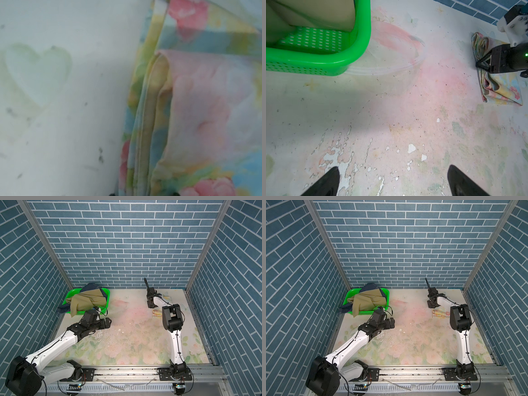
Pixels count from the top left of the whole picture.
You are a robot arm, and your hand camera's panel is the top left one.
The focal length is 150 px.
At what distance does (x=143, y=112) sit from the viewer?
95 millimetres

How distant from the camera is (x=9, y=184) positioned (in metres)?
0.086

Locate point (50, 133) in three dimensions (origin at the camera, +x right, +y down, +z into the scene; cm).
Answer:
(-4.6, 2.0, 9.1)

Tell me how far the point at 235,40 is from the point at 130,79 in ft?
0.290

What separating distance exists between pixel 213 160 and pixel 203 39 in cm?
8.0

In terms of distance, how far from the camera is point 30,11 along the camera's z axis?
9.5cm

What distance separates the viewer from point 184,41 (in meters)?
0.111

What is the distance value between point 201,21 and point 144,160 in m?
0.100

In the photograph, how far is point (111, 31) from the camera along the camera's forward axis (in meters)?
0.101

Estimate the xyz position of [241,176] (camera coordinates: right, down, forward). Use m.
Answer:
(0.079, 0.053, 0.100)

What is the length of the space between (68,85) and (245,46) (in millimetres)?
133

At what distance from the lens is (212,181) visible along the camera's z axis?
0.099m

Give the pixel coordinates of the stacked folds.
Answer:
[147,160]

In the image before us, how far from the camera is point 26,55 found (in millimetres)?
93

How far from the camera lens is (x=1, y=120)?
8.8 centimetres
